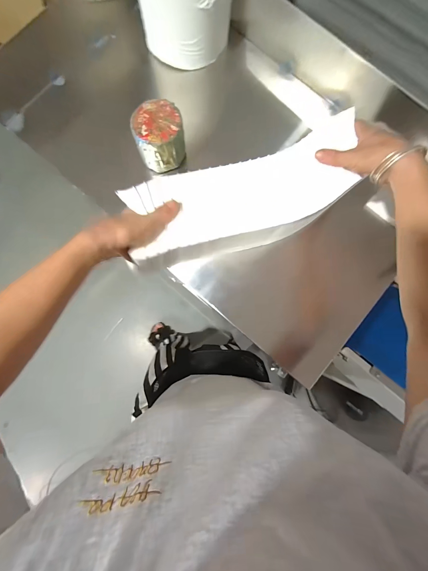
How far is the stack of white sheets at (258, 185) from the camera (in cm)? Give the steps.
Edges: (130, 257), (360, 176)
Real size ≈ 38.2 cm
Size in pixels = √((360 - 130)² + (257 - 176)²) = 244 px
Focal length ≈ 250 px
Depth = focal length · real size / size in pixels = 250 · 38.2 / 244 = 39.1 cm
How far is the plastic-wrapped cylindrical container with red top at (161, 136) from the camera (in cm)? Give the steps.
Edges: (158, 98), (158, 174)
Real size ≈ 14.2 cm
Size in pixels = 174 - 98 = 76 px
Depth = focal length · real size / size in pixels = 250 · 14.2 / 76 = 46.7 cm
